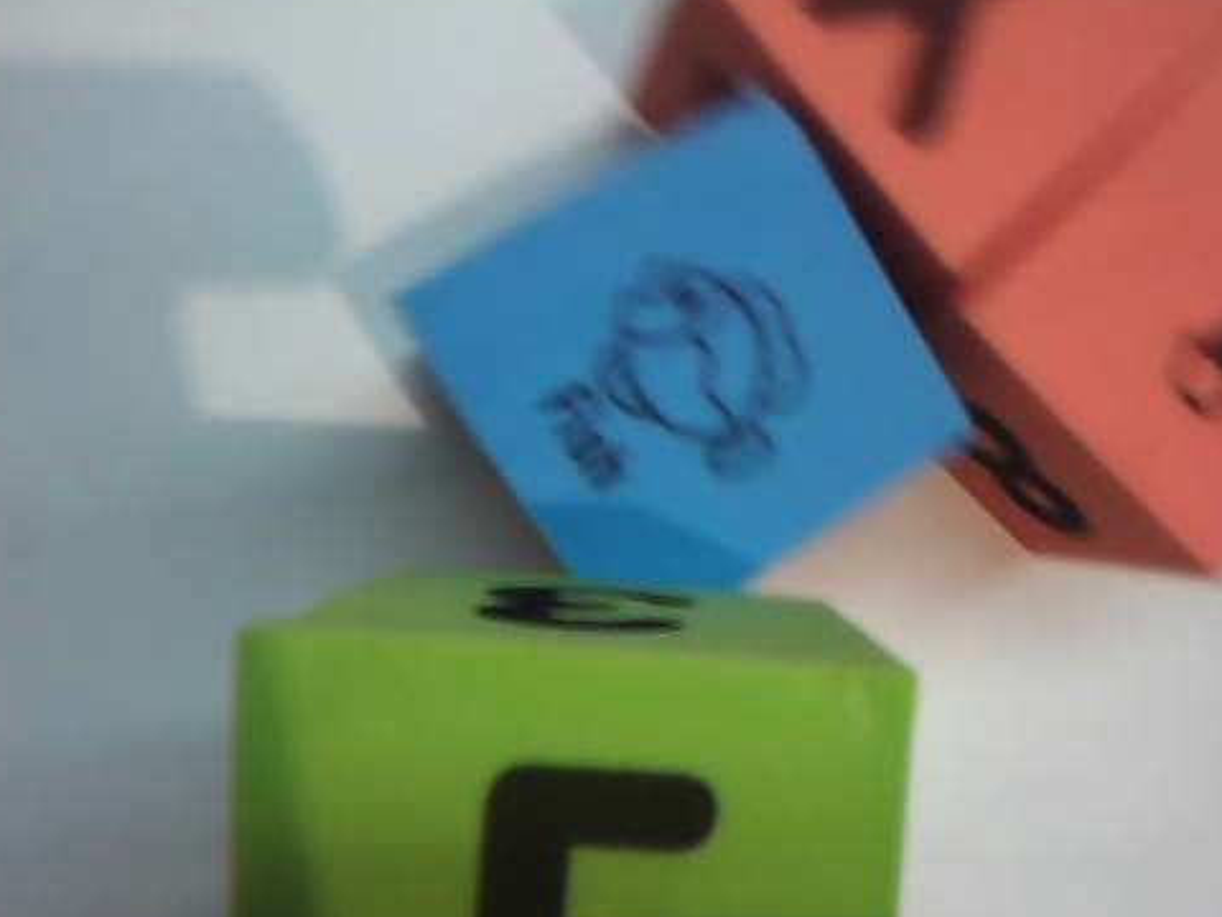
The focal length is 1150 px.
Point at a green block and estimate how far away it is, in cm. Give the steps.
Location: (571, 910)
Opposite edges: (232, 878), (899, 893)
Apparent span = √((899 − 232)² + (893 − 878)²) = 667 px
Physical span ≈ 4.6 cm
Depth = focal length × physical span ÷ apparent span = 1150 × 4.6 ÷ 667 = 7.9 cm
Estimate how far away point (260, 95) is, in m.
0.169
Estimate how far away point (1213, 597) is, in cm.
20.0
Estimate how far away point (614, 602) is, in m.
0.108
